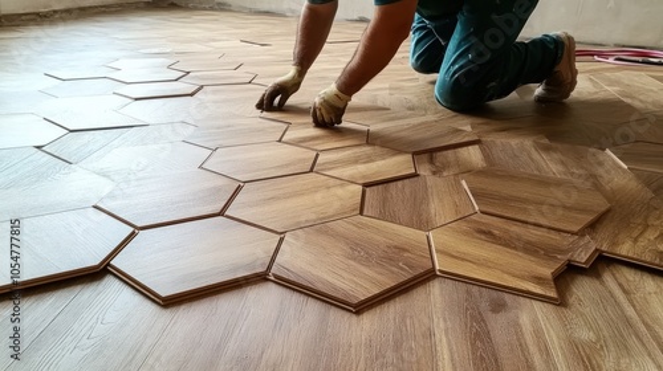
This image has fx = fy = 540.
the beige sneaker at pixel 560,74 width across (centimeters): 9.2
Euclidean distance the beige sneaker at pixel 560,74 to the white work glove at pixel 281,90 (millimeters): 990
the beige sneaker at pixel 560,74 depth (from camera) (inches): 75.7
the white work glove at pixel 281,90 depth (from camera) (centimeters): 179.8
